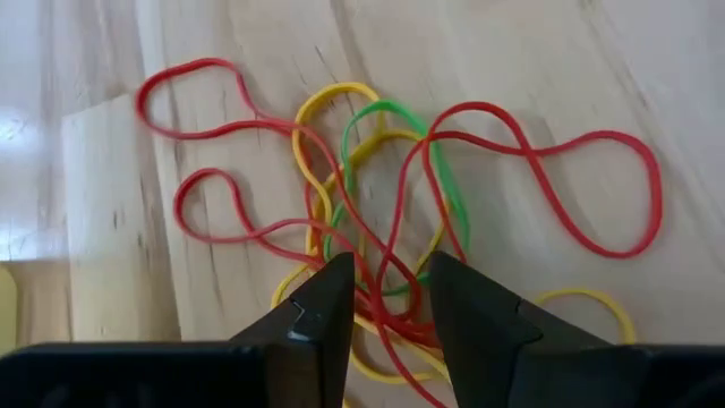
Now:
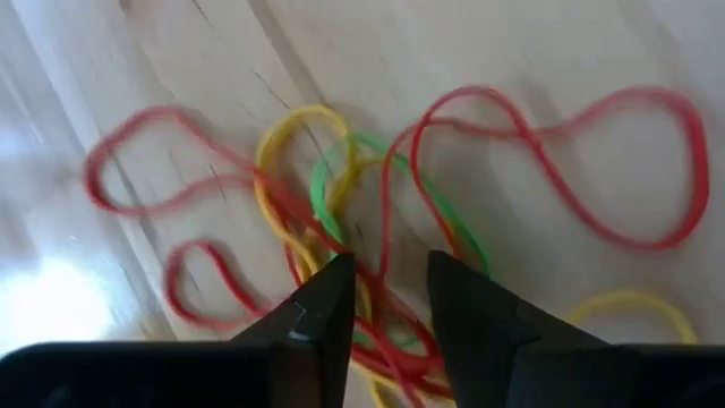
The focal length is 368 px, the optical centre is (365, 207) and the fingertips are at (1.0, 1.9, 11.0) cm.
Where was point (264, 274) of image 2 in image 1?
[276, 210]
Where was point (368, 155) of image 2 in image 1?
[394, 132]
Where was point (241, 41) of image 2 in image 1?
[314, 24]
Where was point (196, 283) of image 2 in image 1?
[206, 206]
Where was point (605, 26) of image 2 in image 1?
[598, 83]
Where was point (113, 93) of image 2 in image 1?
[189, 38]
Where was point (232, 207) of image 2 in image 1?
[264, 151]
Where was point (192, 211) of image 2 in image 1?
[225, 145]
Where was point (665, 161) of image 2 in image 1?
[630, 190]
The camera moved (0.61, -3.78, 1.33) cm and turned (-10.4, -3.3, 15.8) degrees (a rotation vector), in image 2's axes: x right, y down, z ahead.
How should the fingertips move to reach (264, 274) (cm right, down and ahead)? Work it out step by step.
Same point in image 1: (276, 210)
Lens distortion: small
Without the rotation = (276, 210) rotated by (10.4, 3.3, -15.8) degrees = (292, 165)
Shift in y = 165 − 274 = -109 px
Pixels from centre = 165 − 207 = -42 px
Depth = (focal length × move down − pixels from centre × move ahead) / shift = (368 × (-3.78) − (-42) × 1.33) / (-109) = (-1391.04 − (-55.86)) / (-109) = -1335.18 / (-109) = 12.2 cm
Right of the camera = (x − centre x) × depth / focal length = (264 − 365) × 12.2 / 368 = -3.3 cm
Down from the camera = (y − centre y) × depth / focal length = (274 − 207) × 12.2 / 368 = 2.2 cm
Offset = (right, down, depth) − fingertips = (-3.3, 2.2, 12.2) − (1.0, 1.9, 11.0) = (-4.3, 0.3, 1.2) cm
Is that point where the fingertips would close? maybe
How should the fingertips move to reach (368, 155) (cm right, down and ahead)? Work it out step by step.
Same point in image 1: (394, 132)
Lens distortion: small
Without the rotation = (394, 132) rotated by (10.4, 3.3, -15.8) degrees = (385, 51)
Shift in y = 51 − 155 = -104 px
Pixels from centre = 51 − 207 = -156 px
Depth = (focal length × move down − pixels from centre × move ahead) / shift = (368 × (-3.78) − (-156) × 1.33) / (-104) = (-1391.04 − (-207.48)) / (-104) = -1183.56 / (-104) = 11.4 cm
Right of the camera = (x − centre x) × depth / focal length = (368 − 365) × 11.4 / 368 = 0.1 cm
Down from the camera = (y − centre y) × depth / focal length = (155 − 207) × 11.4 / 368 = -1.6 cm
Offset = (right, down, depth) − fingertips = (0.1, -1.6, 11.4) − (1.0, 1.9, 11.0) = (-0.9, -3.5, 0.4) cm
Is that point where the fingertips would close? no
